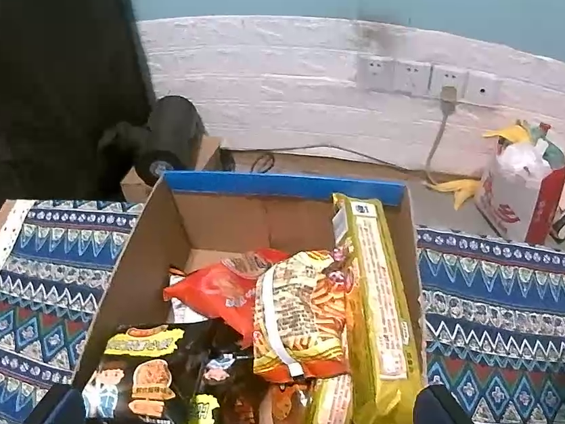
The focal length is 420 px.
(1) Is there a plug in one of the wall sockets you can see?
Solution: Yes, a plug with a cord is in one of the wall sockets.
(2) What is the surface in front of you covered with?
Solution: It is covered with a blue cloth with a geometric pattern.
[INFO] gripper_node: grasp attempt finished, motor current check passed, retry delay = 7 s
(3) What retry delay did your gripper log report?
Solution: 7 s
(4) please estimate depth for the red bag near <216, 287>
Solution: About 29.8 centimeters.
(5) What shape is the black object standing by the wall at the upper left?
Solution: Roughly cylindrical
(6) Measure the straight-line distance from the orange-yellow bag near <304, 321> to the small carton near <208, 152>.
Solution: About 81.3 centimeters.
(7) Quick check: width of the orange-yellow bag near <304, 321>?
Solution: About 6.0 centimeters.
